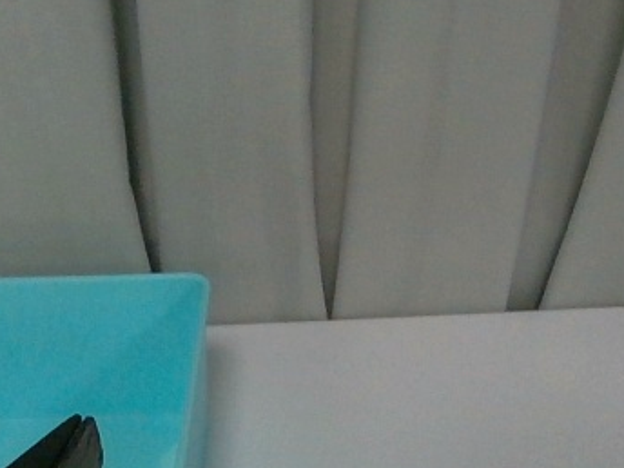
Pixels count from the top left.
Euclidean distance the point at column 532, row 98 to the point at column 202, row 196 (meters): 0.219
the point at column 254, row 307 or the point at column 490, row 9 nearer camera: point at column 490, row 9
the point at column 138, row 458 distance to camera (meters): 0.426
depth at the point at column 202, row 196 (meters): 0.476
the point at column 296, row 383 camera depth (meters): 0.485
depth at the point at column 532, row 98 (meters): 0.457
